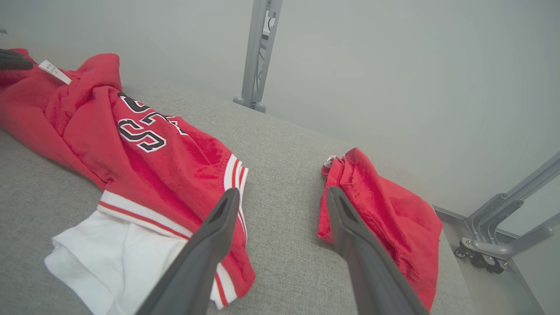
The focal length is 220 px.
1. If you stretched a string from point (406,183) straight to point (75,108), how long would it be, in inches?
Around 19.0 in.
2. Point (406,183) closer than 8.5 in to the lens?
No.
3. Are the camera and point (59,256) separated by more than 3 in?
Yes.
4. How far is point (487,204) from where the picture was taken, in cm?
79.3 cm, roughly.
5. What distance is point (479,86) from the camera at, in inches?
Somewhere near 23.2 in.
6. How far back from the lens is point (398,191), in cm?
Approximately 28.6 cm.
